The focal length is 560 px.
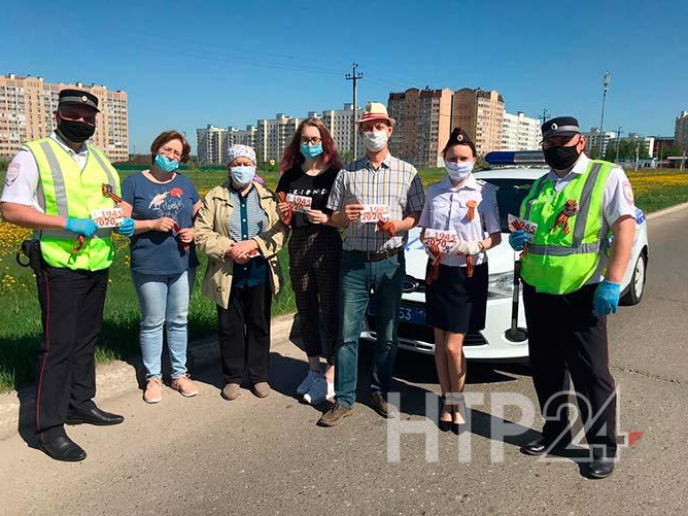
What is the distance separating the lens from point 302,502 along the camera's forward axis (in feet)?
9.40

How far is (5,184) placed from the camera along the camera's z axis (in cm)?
318

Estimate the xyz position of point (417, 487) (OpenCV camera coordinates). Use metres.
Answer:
(0.39, 1.22, 2.99)

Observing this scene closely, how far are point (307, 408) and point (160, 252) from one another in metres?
1.52

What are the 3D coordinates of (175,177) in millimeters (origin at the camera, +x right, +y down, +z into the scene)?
(-1220, -582, 4070)

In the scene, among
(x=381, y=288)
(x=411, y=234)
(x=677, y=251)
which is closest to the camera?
(x=381, y=288)

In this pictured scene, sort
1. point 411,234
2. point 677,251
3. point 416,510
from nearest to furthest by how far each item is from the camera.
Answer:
1. point 416,510
2. point 411,234
3. point 677,251

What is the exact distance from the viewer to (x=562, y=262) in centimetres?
307

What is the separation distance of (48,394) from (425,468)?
2262 millimetres

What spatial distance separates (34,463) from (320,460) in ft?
5.36

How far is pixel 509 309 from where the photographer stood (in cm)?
412

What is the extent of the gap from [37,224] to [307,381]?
2148 mm

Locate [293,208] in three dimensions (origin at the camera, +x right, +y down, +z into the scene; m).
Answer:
(-0.35, -0.34, 3.87)

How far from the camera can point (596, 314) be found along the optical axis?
3.04m

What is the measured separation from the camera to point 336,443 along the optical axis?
350cm

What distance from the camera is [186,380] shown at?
4275mm

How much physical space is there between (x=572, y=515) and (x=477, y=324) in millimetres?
1235

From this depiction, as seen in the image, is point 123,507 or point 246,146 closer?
point 123,507

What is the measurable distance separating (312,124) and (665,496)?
3.02 metres

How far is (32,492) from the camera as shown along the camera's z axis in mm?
2927

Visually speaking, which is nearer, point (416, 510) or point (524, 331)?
point (416, 510)

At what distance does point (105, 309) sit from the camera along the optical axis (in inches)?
217

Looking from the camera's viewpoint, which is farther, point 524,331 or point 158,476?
point 524,331
